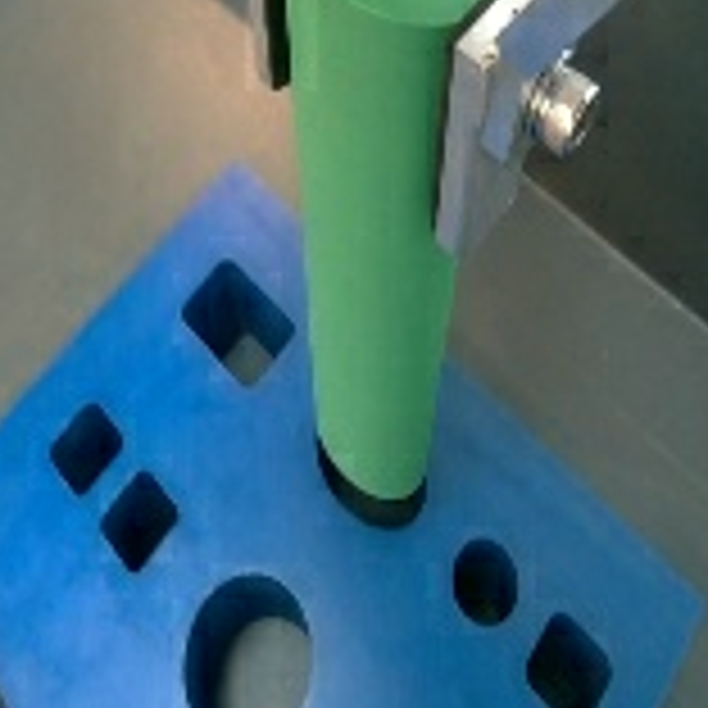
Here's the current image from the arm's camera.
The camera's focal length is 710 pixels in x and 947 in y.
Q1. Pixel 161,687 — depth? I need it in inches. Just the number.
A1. 9.5

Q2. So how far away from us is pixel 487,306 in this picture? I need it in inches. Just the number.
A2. 13.6

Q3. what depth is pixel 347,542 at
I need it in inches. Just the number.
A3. 10.1

